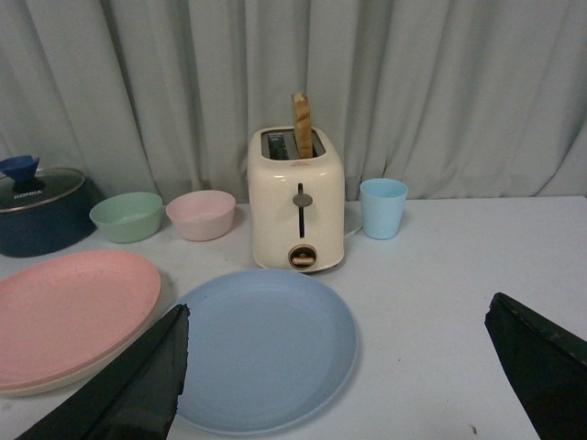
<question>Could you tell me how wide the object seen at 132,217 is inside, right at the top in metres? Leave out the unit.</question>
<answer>0.110</answer>
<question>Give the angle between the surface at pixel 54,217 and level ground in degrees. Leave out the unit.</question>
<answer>87</answer>
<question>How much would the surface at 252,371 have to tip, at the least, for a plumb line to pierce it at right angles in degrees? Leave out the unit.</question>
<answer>0</answer>
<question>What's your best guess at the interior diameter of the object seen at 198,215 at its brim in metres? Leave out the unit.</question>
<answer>0.108</answer>
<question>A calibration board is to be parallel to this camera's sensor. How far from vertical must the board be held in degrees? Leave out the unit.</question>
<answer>30</answer>
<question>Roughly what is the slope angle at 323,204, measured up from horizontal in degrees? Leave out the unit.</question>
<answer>86</answer>
